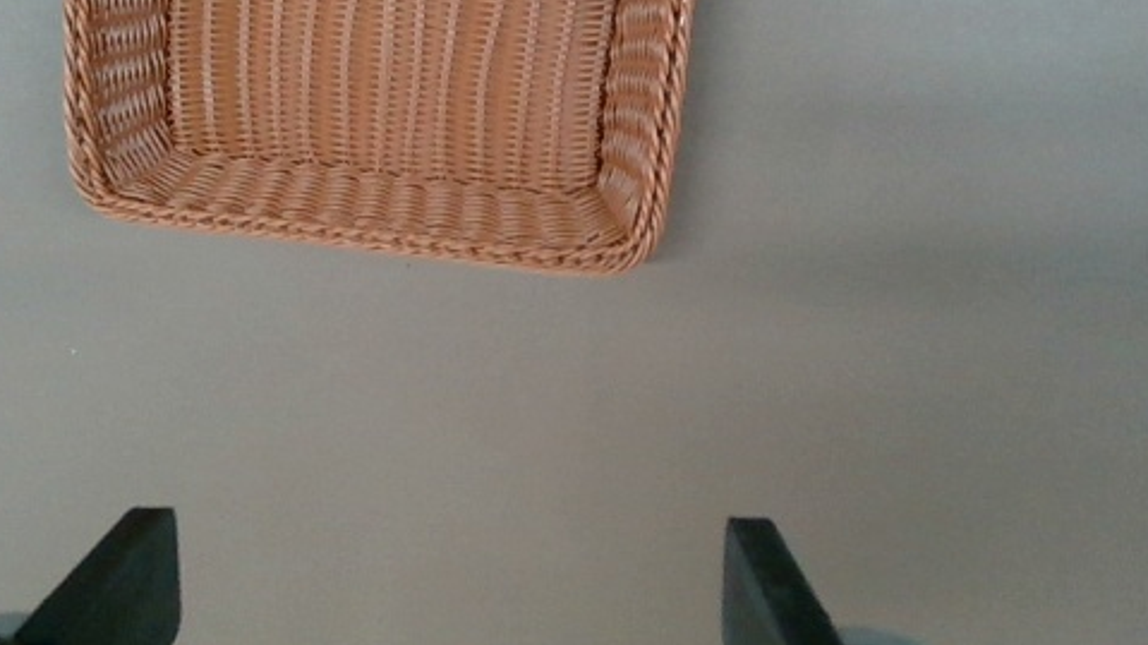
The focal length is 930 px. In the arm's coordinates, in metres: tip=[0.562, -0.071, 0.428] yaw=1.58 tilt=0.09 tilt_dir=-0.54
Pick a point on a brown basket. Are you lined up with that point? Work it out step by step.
Brown basket: pixel (672, 39)
Going straight down, the gripper lands at: (527, 205)
Error right in the picture ≈ 0.082 m
Error up in the picture ≈ 0.097 m
Picture right, in the arm's axes = (cos(yaw), sin(yaw)) = (cos(1.58), sin(1.58)) = (-0.009, 1.000)
Picture up, in the arm's axes = (-sin(yaw), cos(yaw)) = (-1.000, -0.009)
Move = error right × picture right + error up × picture up = 0.082 × (-0.009, 1.000) + 0.097 × (-1.000, -0.009) = (-0.098, 0.081) m
Goal = tip + move = (0.562, -0.071) + (-0.098, 0.081) = (0.464, 0.010) m
Length of the move = √((-0.098)² + 0.081²) = 0.127 m
Lined up (within 0.02 m)? 0.127 ≥ 0.02, so no
